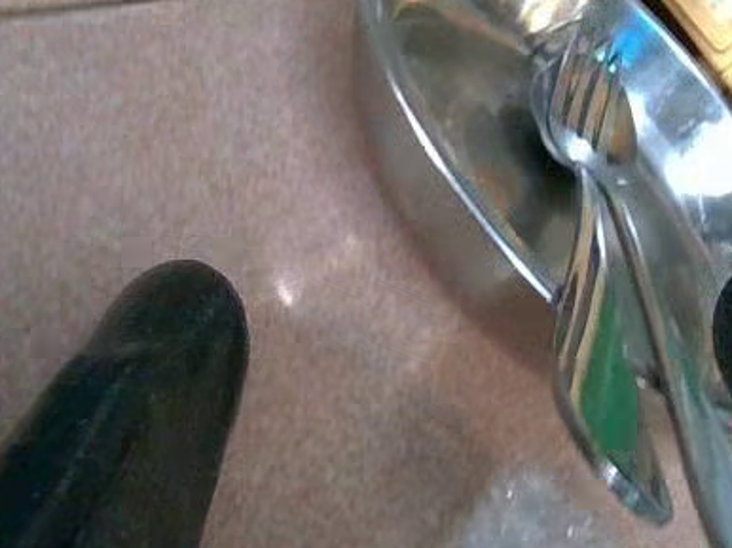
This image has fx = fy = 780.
camera-to-point at (x=325, y=306) distance (cm) ... 13.5
measured distance the point at (x=586, y=162) to the point at (x=325, y=306) (cm) ... 9.2
distance from the point at (x=338, y=237) to the point at (x=482, y=232) (cm) ... 3.4
the point at (x=205, y=279) distance from lens (cm) ... 9.2
nearest to cam (the point at (x=165, y=90)|the point at (x=611, y=131)) ... point at (x=165, y=90)
depth at the point at (x=586, y=162) (cm) ... 19.2
foreground pick, the point at (x=482, y=232) vs the point at (x=338, y=237) ... point at (x=482, y=232)
